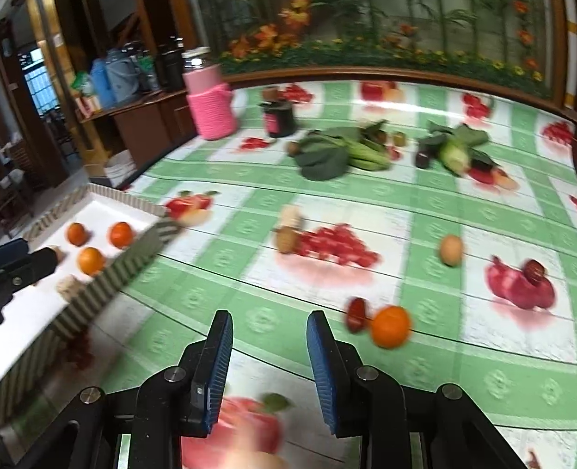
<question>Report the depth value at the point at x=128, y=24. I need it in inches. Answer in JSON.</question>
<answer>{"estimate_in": 52.5}</answer>
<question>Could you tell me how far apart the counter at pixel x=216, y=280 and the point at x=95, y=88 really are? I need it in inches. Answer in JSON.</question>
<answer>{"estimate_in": 72.4}</answer>
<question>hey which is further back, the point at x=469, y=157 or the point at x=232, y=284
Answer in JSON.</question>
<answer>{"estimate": "point at x=469, y=157"}</answer>
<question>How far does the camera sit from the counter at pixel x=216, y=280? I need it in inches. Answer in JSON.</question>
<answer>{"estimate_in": 10.0}</answer>
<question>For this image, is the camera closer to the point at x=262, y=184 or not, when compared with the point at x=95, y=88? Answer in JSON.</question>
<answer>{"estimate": true}</answer>
